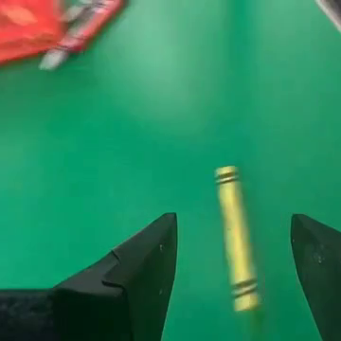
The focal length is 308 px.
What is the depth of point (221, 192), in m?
0.179
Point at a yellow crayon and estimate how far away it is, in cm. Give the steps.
Location: (235, 236)
Edges: (225, 167), (248, 311)
Span in the image = sqrt((248 - 225)^2 + (311 - 167)^2) = 146 px
Real span: about 7.7 cm
Depth = focal length * real span / span in the image = 308 * 7.7 / 146 = 16.2 cm
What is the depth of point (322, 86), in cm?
21.4
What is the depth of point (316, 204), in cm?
17.0
